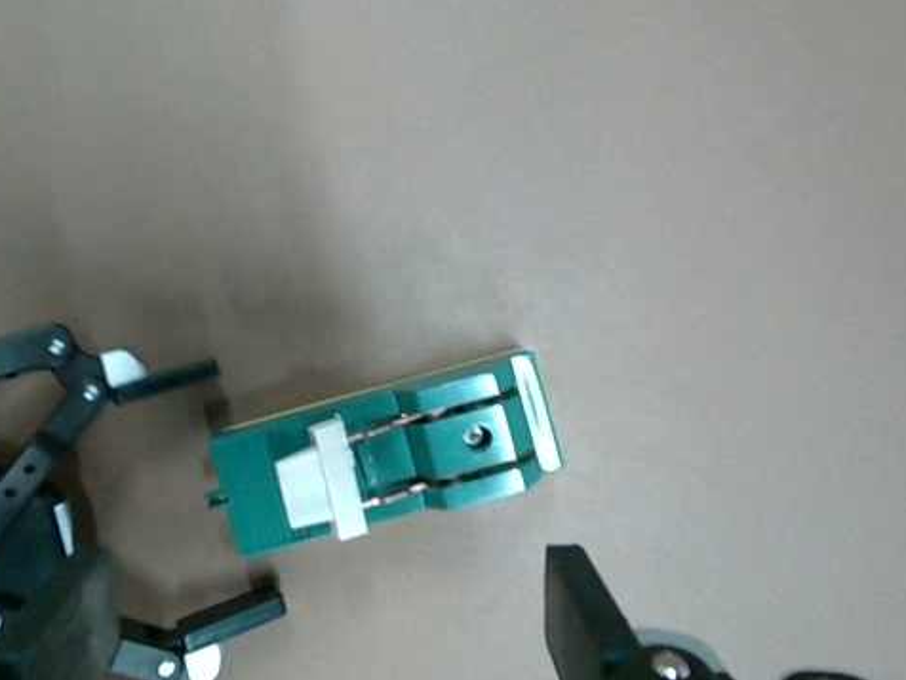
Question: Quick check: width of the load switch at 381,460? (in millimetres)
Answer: 45 mm

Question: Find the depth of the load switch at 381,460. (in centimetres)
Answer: 25.4 cm

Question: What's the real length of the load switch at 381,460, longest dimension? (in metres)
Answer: 0.125 m

